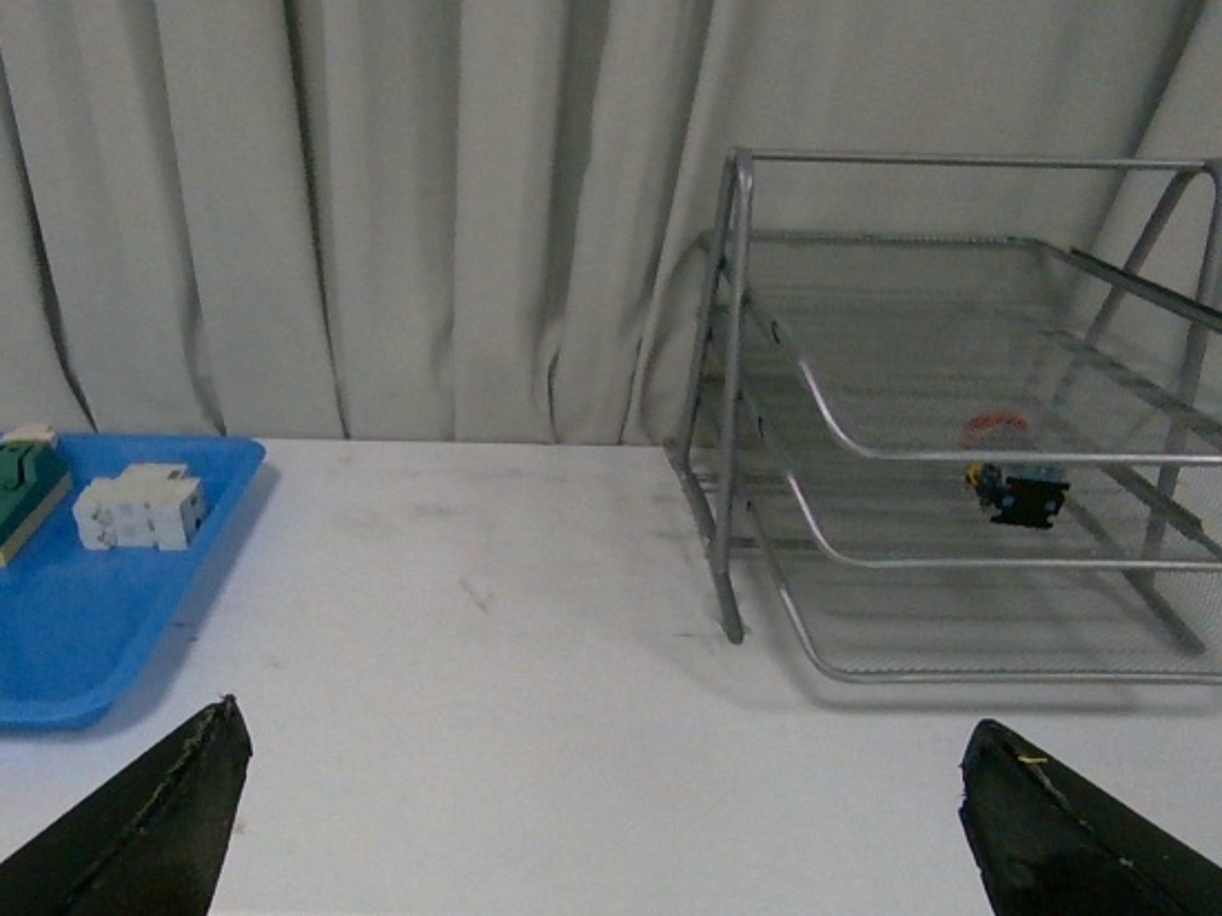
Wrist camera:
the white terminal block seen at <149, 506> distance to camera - 59 centimeters
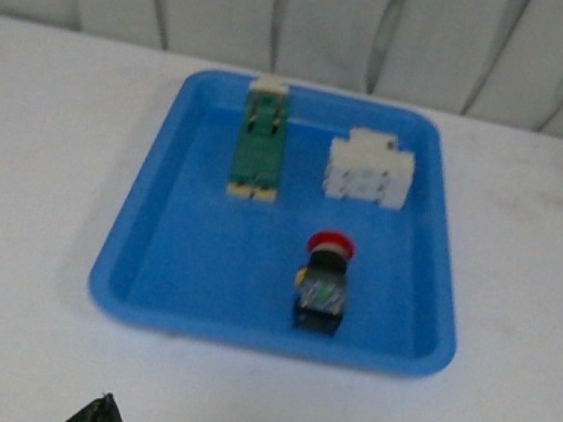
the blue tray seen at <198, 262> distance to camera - 46 centimeters
